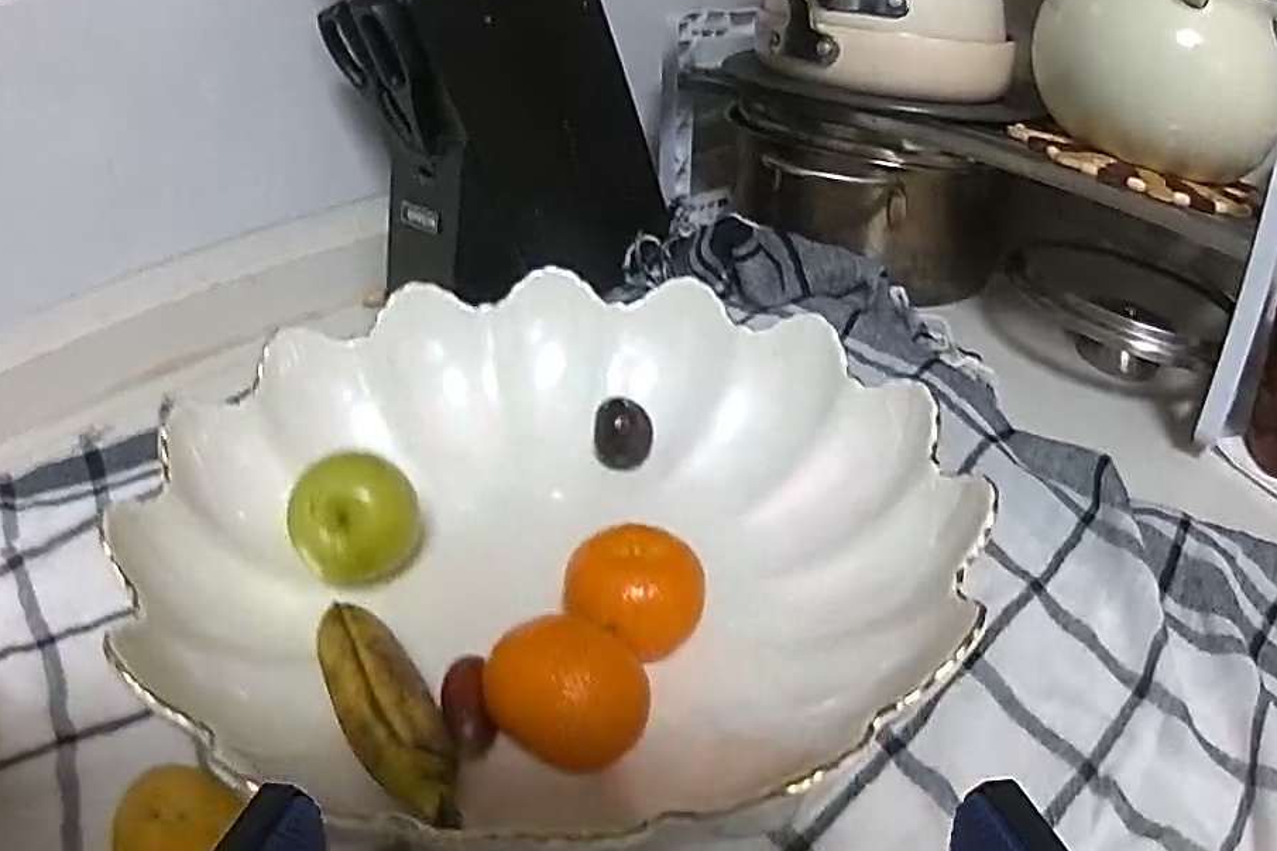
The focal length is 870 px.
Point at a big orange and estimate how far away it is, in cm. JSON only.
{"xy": [565, 687], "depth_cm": 23.5}
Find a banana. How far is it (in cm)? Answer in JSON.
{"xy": [384, 707], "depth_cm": 23.0}
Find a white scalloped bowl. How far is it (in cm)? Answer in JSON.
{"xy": [816, 510], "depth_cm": 33.0}
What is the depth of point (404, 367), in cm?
36.3
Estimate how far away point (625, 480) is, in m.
0.366
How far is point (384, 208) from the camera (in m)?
0.517
